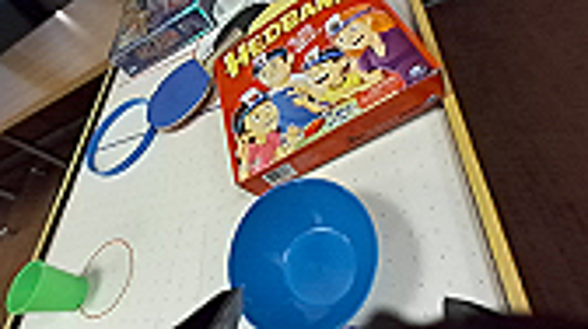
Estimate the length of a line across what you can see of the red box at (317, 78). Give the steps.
Actual size ≈ 27.5 cm
Opposite edges: (224, 125), (412, 31)
Size in pixels = √((412 − 224)² + (125 − 31)²) = 210 px
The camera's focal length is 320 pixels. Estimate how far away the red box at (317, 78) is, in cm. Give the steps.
Distance from the camera = focal length × actual size / size in pixels = 320 × 27.5 / 210 = 41.9 cm
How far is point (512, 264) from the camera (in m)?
0.258
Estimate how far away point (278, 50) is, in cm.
47.9
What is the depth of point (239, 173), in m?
0.411
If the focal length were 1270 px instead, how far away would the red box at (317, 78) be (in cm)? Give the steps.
Distance from the camera = focal length × actual size / size in pixels = 1270 × 27.5 / 210 = 166.3 cm
